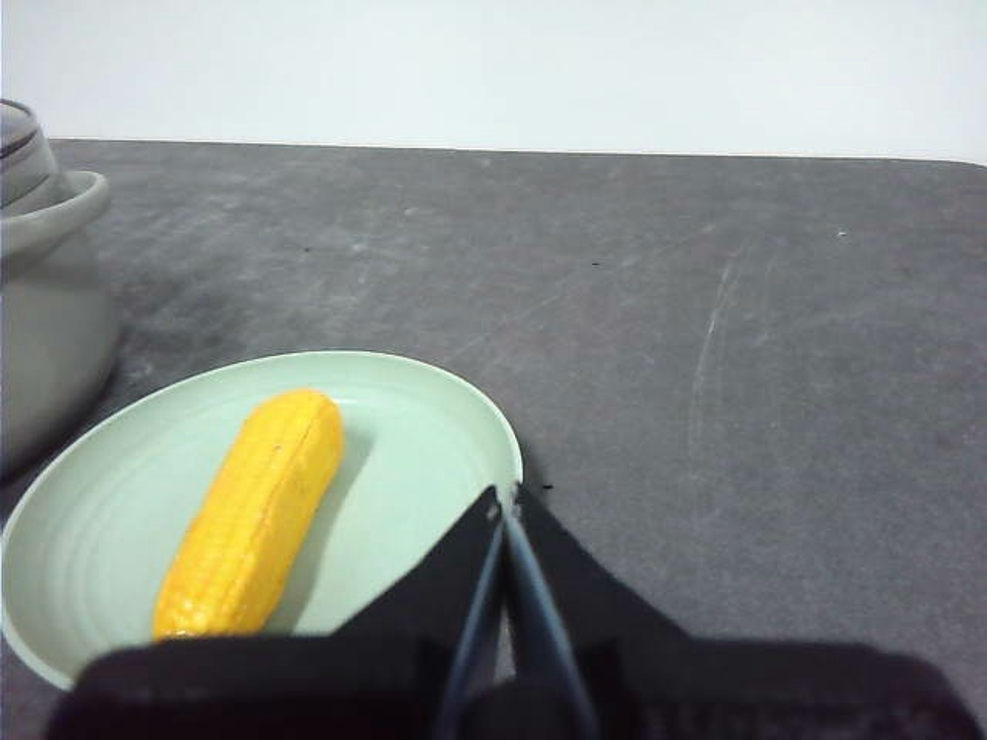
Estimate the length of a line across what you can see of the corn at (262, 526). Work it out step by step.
Actual size ≈ 3.9 cm
Edges: (203, 499), (299, 544)
Size in pixels = √((299 − 203)² + (544 − 499)²) = 106 px
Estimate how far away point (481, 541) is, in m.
0.104
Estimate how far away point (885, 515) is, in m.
0.295
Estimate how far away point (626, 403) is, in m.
0.367
